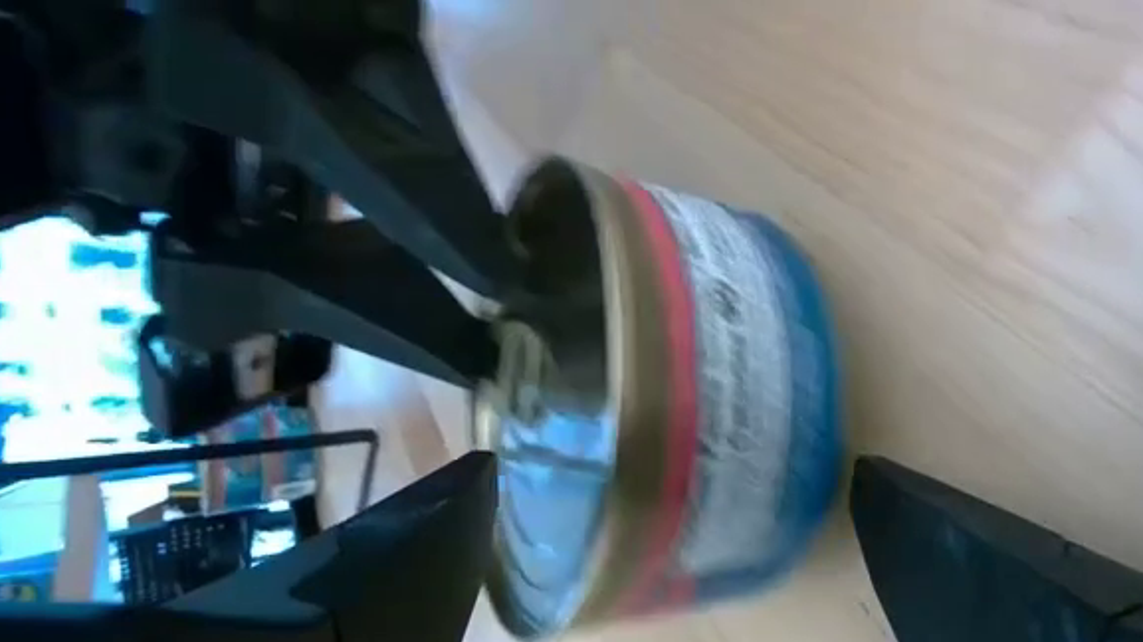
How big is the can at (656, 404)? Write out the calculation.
Real size ≈ 6.8 cm
Edge pixels: (636, 183), (675, 609)
Size in the image = √((675 - 636)² + (609 - 183)²) = 428 px
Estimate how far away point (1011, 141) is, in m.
0.092
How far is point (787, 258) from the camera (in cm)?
11.0
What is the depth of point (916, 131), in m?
0.103
